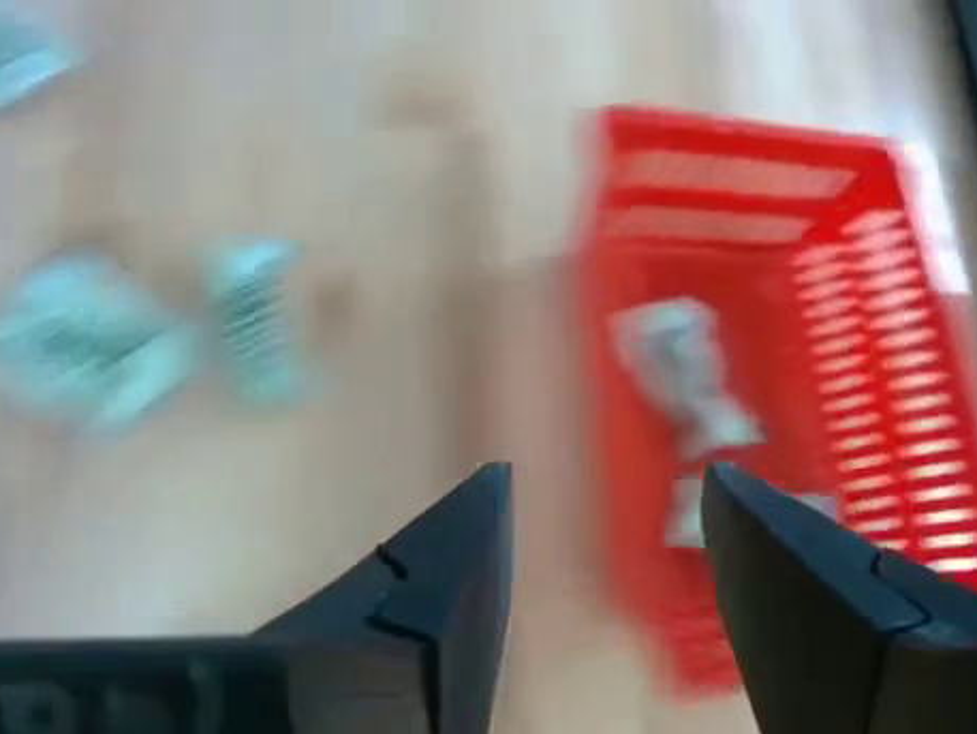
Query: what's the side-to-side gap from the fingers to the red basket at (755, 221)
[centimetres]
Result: right 5.9
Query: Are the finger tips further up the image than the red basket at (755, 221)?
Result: no
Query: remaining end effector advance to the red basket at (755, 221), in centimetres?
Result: 15.2
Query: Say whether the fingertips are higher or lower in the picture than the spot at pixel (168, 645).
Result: higher
